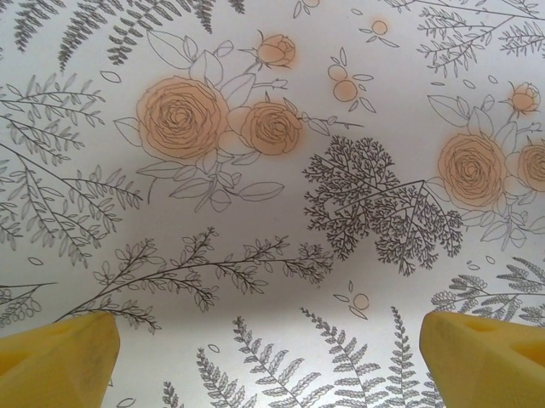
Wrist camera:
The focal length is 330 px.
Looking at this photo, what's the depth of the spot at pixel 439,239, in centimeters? approximately 16.2 cm
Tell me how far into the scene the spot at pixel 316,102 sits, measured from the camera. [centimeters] approximately 16.2 cm
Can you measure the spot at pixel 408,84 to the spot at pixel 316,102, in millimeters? approximately 52 mm
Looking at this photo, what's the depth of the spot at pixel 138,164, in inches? approximately 5.7 in
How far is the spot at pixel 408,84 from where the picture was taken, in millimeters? approximately 171 mm
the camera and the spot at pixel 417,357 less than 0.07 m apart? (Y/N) N
